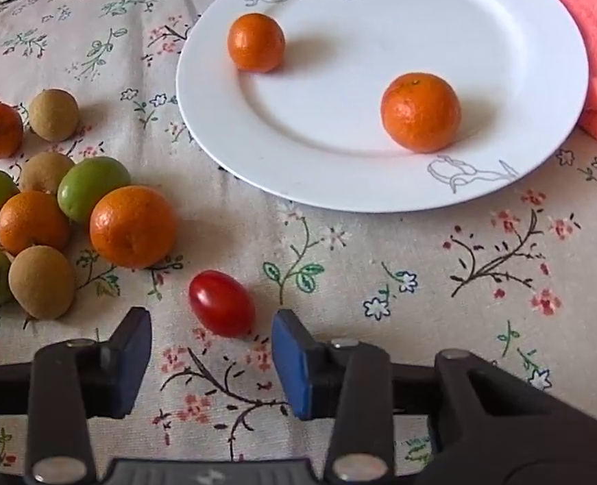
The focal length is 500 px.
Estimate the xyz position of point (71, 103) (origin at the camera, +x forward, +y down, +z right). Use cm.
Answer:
(23.7, -7.2, -11.6)

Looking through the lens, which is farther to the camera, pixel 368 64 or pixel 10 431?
pixel 368 64

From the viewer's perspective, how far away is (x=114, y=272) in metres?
0.199

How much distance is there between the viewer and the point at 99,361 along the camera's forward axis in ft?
0.310

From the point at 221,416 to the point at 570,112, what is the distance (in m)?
0.178

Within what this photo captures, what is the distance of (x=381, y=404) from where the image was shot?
7.8 centimetres

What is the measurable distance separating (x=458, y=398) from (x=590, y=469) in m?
0.027

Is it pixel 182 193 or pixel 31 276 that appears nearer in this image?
pixel 31 276

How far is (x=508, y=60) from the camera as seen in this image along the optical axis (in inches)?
8.57

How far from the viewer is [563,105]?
0.188 m

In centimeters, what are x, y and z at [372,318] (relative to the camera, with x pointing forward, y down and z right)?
(17.7, 2.7, 2.6)

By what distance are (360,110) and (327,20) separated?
0.071 m

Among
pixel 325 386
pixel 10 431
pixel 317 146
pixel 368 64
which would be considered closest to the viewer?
pixel 325 386

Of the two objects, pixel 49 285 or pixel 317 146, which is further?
pixel 317 146

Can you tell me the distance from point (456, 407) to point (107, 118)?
0.753 feet

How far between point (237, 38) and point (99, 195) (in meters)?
0.100

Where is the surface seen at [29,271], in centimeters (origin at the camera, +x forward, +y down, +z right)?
(17.8, 1.3, -10.3)

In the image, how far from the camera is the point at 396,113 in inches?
7.37

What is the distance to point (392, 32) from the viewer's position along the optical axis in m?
0.244

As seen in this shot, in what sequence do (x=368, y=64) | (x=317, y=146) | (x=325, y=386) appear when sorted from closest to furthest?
(x=325, y=386)
(x=317, y=146)
(x=368, y=64)

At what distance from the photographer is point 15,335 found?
188mm

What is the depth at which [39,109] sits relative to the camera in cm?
23.0
